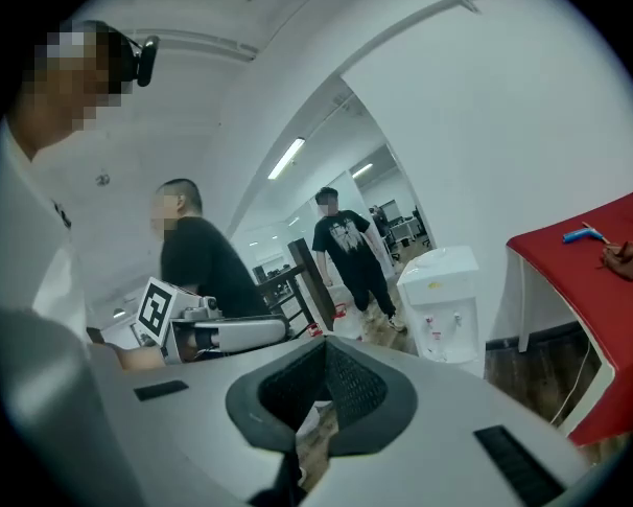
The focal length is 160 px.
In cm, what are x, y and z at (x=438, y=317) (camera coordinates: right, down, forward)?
(46.7, 24.5, 48.5)

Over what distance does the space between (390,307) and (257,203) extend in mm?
4008

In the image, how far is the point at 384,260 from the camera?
9.760 feet

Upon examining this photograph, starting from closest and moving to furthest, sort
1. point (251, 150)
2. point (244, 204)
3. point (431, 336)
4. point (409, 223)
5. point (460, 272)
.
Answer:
point (460, 272) < point (431, 336) < point (251, 150) < point (244, 204) < point (409, 223)

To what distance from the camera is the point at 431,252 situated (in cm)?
60.3

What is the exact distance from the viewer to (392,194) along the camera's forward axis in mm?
4892

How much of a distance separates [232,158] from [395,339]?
2.88 metres

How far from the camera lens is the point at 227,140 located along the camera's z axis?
177.5cm

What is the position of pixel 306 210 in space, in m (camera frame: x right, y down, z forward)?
(-0.255, -1.086, 3.924)

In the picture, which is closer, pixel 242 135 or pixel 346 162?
pixel 242 135

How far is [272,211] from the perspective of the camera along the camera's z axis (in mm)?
4360

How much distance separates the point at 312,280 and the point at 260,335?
59.46 inches

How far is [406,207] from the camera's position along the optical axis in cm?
472.8

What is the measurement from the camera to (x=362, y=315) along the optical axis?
2.10m

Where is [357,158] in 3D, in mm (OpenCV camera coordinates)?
(756, -1790, 2654)

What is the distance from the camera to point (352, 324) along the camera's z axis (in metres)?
1.28

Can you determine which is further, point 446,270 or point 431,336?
point 431,336

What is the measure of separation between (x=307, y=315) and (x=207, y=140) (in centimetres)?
303.2

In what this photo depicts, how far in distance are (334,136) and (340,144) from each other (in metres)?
0.21

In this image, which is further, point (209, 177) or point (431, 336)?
point (209, 177)

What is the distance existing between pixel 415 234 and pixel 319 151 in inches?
153.53

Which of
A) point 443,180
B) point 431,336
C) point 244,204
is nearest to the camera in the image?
point 431,336

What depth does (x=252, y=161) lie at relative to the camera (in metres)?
1.57
